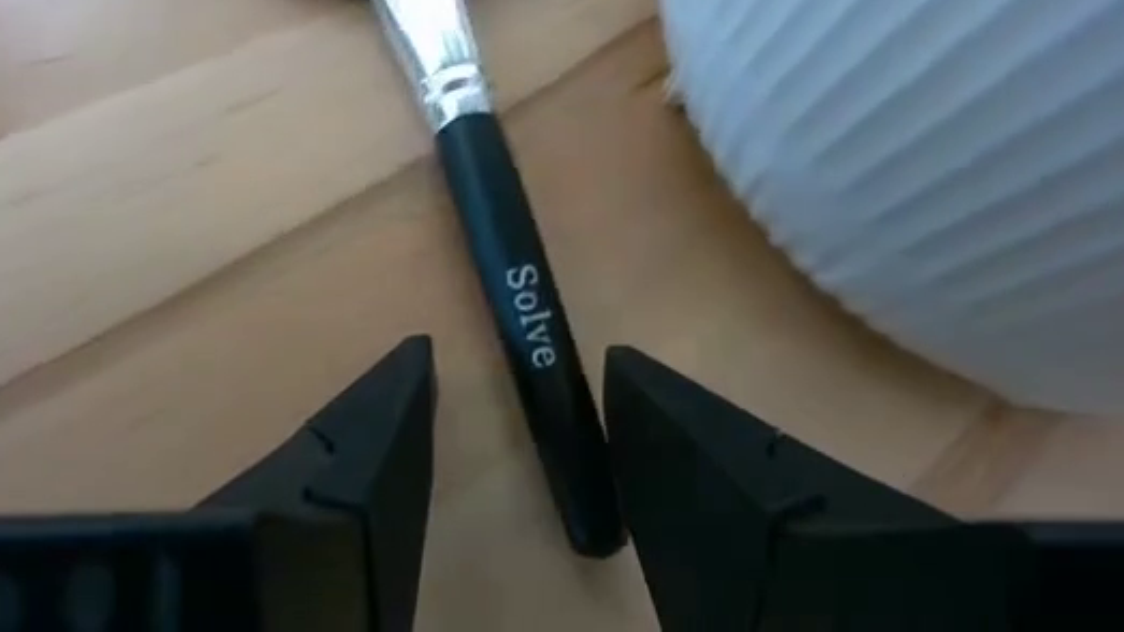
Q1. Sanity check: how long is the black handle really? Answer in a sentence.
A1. The true length of the black handle, not its pixel size, is 7.3 centimeters.

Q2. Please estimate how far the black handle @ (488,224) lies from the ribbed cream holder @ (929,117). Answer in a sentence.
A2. As the crow flies, the black handle to the ribbed cream holder is 6.1 centimeters.

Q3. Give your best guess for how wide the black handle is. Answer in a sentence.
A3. The black handle has a width of 1.1 centimeters.

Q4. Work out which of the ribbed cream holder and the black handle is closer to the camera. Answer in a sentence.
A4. Between the black handle and the ribbed cream holder, the nearer to the camera turns out to be the ribbed cream holder.

